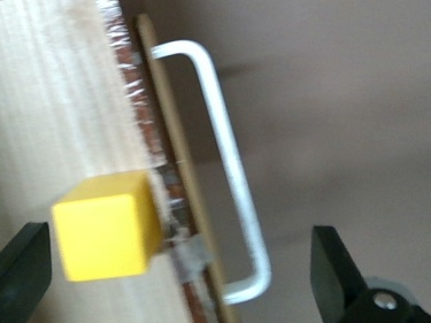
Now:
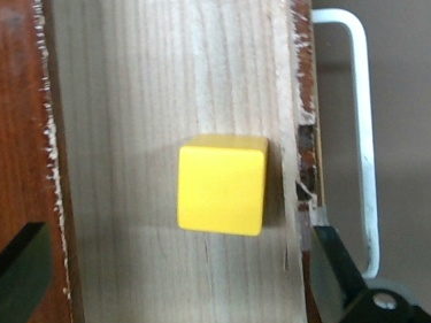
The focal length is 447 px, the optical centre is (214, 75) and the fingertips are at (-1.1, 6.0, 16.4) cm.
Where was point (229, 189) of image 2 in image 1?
[110, 235]
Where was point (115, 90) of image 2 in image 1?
out of view
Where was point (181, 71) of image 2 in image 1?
[54, 122]
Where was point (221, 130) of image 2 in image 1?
[106, 171]
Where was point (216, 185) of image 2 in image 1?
[96, 235]
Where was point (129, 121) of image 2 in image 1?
[16, 179]
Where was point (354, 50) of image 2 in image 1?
[201, 73]
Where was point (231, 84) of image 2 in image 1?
[104, 125]
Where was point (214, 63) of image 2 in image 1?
[84, 108]
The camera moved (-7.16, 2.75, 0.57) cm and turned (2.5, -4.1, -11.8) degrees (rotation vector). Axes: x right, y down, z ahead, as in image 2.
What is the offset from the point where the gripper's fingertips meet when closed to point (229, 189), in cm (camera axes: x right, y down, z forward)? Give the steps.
Same point in image 1: (110, 235)
Lens distortion: small
Corrected for the turn = (110, 235) rotated by (-2.5, 4.1, 11.8) degrees = (109, 233)
Shift in x = 109 - 229 = -120 px
Pixels from centre = 109 - 214 = -105 px
Depth = (focal length * move right - pixels from centre * move ahead) / shift = (447 * (-7.16) - (-105) * 0.57) / (-120) = (-3200.52 - (-59.85)) / (-120) = -3140.67 / (-120) = 26.2 cm
Right of the camera = (x - centre x) * depth / focal length = (229 - 214) * 26.2 / 447 = 0.9 cm
Down from the camera = (y - centre y) * depth / focal length = (189 - 75) * 26.2 / 447 = 6.7 cm
Offset = (right, down, depth) - fingertips = (0.9, 6.7, 26.2) - (-1.1, 6.0, 16.4) = (2.0, 0.7, 9.8) cm
Would closing now pinch that exact spot? no
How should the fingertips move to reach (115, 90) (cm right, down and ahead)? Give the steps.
Same point in image 1: out of view, so can't triangulate
Estimated depth: about 31.5 cm
Right of the camera = (x - centre x) * depth / focal length = (115 - 214) * 31.5 / 447 = -7.0 cm
Down from the camera = (y - centre y) * depth / focal length = (90 - 75) * 31.5 / 447 = 1.1 cm
Offset = (right, down, depth) - fingertips = (-7.0, 1.1, 31.5) - (-1.1, 6.0, 16.4) = (-5.9, -4.9, 15.1) cm
Would closing now pinch that exact spot? no
